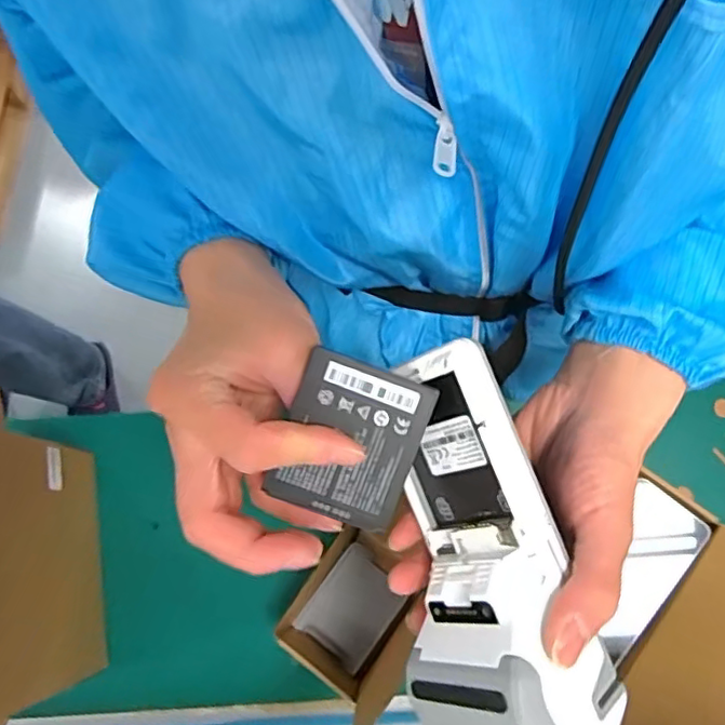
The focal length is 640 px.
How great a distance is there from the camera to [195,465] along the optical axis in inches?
12.03

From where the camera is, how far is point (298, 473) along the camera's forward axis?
0.302m

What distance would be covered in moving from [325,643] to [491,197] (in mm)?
476

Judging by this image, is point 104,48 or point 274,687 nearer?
point 104,48

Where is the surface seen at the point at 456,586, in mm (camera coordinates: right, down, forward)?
(44, 104, 299)

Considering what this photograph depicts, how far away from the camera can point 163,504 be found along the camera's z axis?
2.375 feet

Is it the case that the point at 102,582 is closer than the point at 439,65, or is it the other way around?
the point at 439,65

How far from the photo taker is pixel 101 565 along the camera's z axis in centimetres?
67.9

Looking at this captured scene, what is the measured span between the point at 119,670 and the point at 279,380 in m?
0.493

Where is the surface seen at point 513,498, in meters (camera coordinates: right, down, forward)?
(0.068, 0.061, 0.285)

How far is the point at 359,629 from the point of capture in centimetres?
63.5

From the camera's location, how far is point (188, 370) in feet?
0.981

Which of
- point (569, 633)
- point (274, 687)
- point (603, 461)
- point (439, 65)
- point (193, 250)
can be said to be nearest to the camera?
point (439, 65)

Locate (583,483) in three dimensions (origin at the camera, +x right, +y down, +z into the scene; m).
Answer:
(0.105, 0.057, 0.298)

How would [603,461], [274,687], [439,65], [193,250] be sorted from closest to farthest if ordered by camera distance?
[439,65] → [603,461] → [193,250] → [274,687]

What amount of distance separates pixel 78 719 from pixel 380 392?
534mm

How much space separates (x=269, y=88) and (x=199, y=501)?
7.31 inches

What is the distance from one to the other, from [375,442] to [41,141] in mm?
1814

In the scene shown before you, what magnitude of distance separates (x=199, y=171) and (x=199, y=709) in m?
0.550

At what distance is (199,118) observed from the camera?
30.5 centimetres

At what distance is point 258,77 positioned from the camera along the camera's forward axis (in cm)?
27.2

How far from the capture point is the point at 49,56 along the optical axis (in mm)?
362
